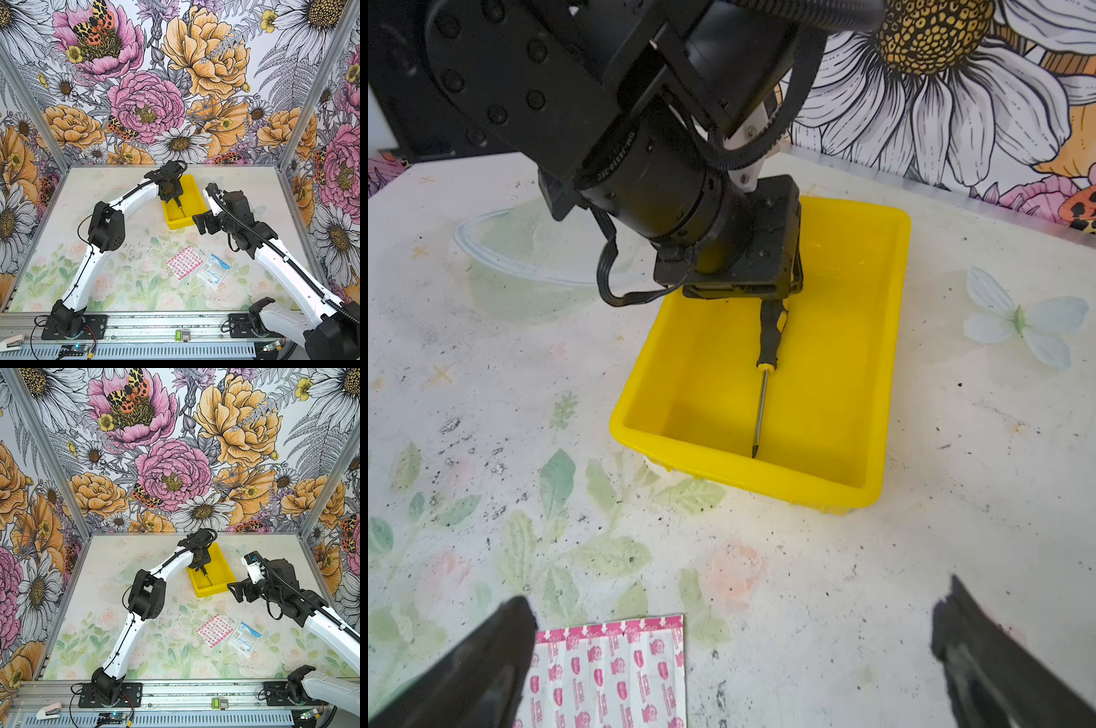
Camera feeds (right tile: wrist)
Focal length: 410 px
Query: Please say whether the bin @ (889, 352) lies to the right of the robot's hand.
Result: Yes
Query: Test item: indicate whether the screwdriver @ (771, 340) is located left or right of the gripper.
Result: right
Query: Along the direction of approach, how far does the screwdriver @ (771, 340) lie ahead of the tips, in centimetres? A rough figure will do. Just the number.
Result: 27
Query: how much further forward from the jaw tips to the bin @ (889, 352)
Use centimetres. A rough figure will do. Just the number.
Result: 19
